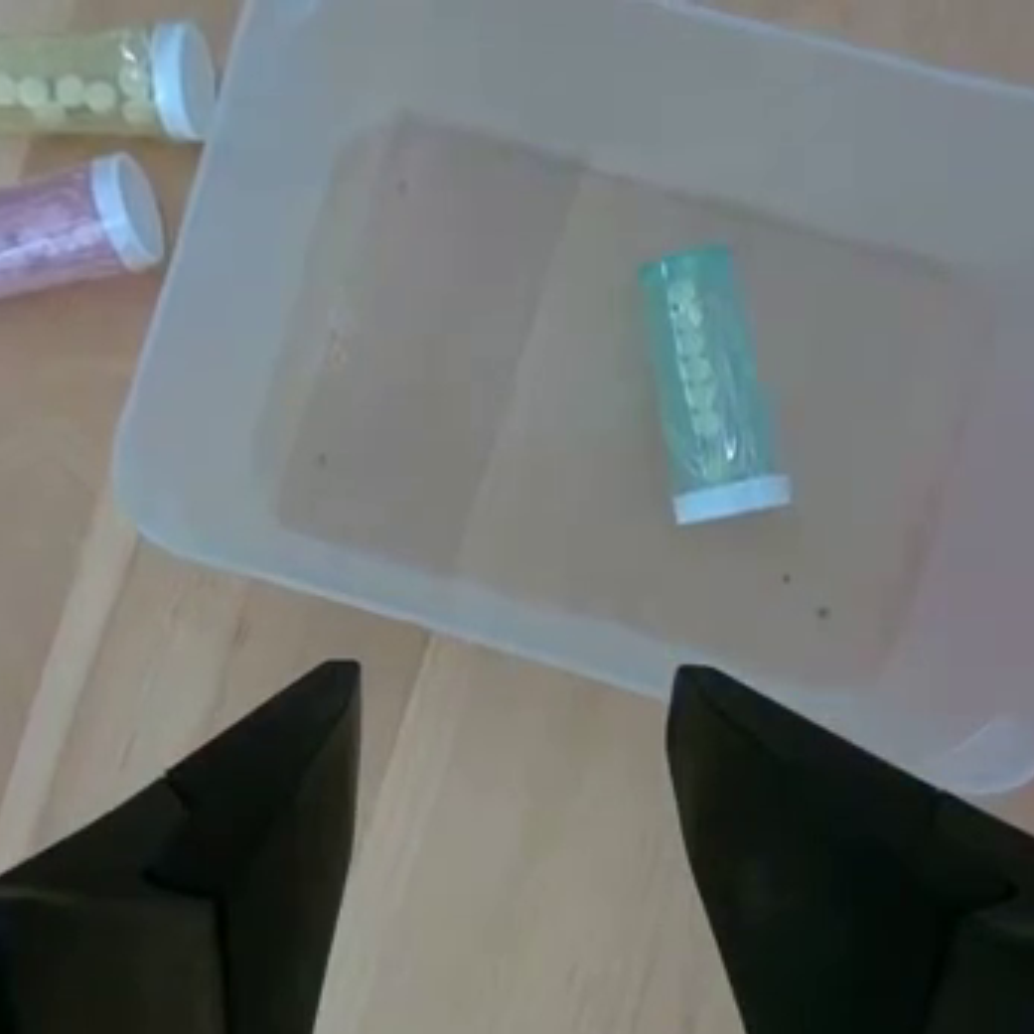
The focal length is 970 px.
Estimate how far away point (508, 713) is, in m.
0.245
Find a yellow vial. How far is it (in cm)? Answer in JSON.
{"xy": [81, 78], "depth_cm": 24.1}
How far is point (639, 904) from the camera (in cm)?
24.3
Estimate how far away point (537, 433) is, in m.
0.245
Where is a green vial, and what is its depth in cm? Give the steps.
Pixel: (707, 379)
Edge pixels: (683, 255), (736, 515)
Size in the image = √((736 - 683)² + (515 - 255)²) = 265 px
Physical size ≈ 6.4 cm
Distance from the camera = focal length · physical size / size in the image = 970 · 6.4 / 265 = 23.4 cm
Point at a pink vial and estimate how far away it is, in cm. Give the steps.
Pixel: (28, 230)
Edge pixels: (15, 186), (37, 291)
Size in the image = √((37 - 15)² + (291 - 186)²) = 107 px
Physical size ≈ 2.5 cm
Distance from the camera = focal length · physical size / size in the image = 970 · 2.5 / 107 = 22.7 cm
